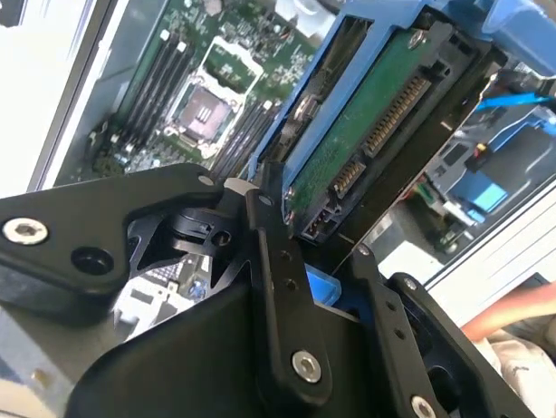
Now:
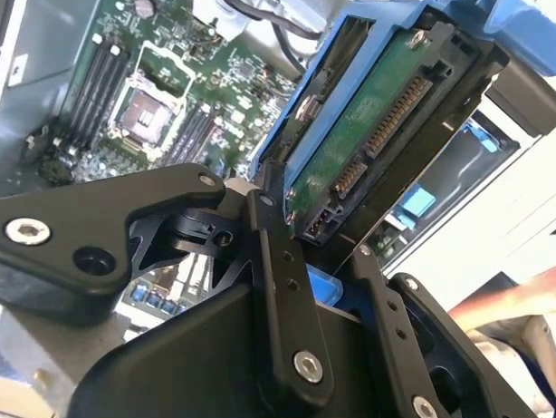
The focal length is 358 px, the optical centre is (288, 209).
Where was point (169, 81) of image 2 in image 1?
[230, 77]
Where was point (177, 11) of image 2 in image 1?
[243, 7]
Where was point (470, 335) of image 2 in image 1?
[494, 334]
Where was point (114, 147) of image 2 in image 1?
[170, 143]
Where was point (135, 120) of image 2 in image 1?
[193, 116]
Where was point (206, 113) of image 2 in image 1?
[265, 110]
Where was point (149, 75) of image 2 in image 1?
[211, 72]
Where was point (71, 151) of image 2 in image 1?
[128, 148]
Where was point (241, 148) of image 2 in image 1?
hidden
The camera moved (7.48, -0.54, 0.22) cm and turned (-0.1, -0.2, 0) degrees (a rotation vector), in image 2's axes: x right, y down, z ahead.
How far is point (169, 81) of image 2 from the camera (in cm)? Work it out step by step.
In image 1: (230, 77)
Lens distortion: small
Without the rotation = (230, 77) rotated by (0.1, 0.2, 0) degrees = (231, 76)
Parallax in x = 231 - 169 = 62 px
Pixels from centre = 231 - 288 = -57 px
Depth = (focal length × move right - pixels from centre × move ahead) / parallax = (358 × 7.48 - (-57) × 0.22) / 62 = (2677.84 - (-12.54)) / 62 = 2690.38 / 62 = 43.4 cm
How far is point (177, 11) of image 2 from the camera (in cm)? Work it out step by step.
In image 1: (243, 7)
Lens distortion: small
Without the rotation = (243, 7) rotated by (0.1, 0.2, 0) degrees = (244, 6)
Parallax in x = 244 - 177 = 67 px
Pixels from centre = 244 - 288 = -44 px
Depth = (focal length × move right - pixels from centre × move ahead) / parallax = (358 × 7.48 - (-44) × 0.22) / 67 = (2677.84 - (-9.68)) / 67 = 2687.52 / 67 = 40.1 cm
